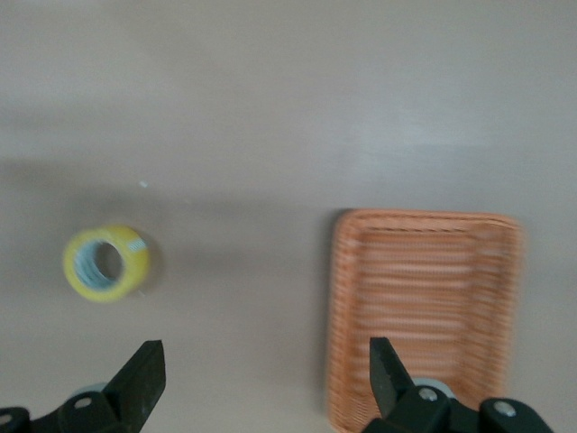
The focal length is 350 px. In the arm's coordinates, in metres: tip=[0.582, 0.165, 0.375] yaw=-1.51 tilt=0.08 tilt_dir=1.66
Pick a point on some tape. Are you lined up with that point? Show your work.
Tape: at (99, 286)
Where the gripper would land: (299, 229)
Gap right in the image ~ -0.294 m
Gap up in the image ~ -0.078 m
Image right, in the arm's axes = (cos(yaw), sin(yaw)) = (cos(-1.51), sin(-1.51)) = (0.061, -0.998)
Image up, in the arm's axes = (-sin(yaw), cos(yaw)) = (0.998, 0.061)
Move = gap right * image right + gap up * image up = -0.294 * (0.061, -0.998) + (-0.078) * (0.998, 0.061) = (-0.096, 0.289) m
Goal = tip + move = (0.582, 0.165) + (-0.096, 0.289) = (0.486, 0.454) m
Distance to move = sqrt((-0.096)**2 + 0.289**2) = 0.305 m
Lined up (within 0.02 m)? 0.305 >= 0.02, so no
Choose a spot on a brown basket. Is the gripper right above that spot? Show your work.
Brown basket: at (425, 280)
Where the gripper would land: (299, 229)
Gap right in the image ~ 0.190 m
Gap up in the image ~ -0.079 m
Image right, in the arm's axes = (cos(yaw), sin(yaw)) = (cos(-1.51), sin(-1.51)) = (0.061, -0.998)
Image up, in the arm's axes = (-sin(yaw), cos(yaw)) = (0.998, 0.061)
Move = gap right * image right + gap up * image up = 0.190 * (0.061, -0.998) + (-0.079) * (0.998, 0.061) = (-0.067, -0.194) m
Goal = tip + move = (0.582, 0.165) + (-0.067, -0.194) = (0.515, -0.029) m
Distance to move = sqrt((-0.067)**2 + (-0.194)**2) = 0.205 m
Lined up (within 0.02 m)? 0.205 >= 0.02, so no
